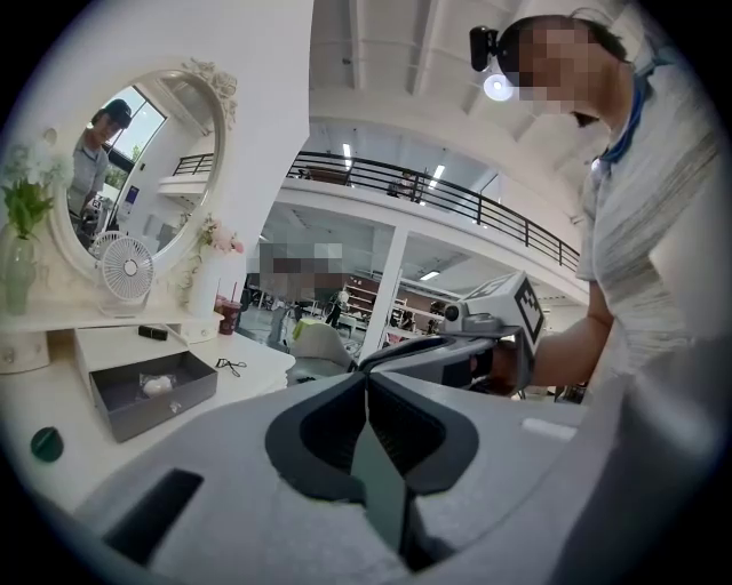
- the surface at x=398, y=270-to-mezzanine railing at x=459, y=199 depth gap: 1.8 ft
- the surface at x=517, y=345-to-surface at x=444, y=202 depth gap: 10.1 ft
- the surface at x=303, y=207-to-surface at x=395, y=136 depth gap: 2.1 ft
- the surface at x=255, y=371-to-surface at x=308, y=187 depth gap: 7.6 ft
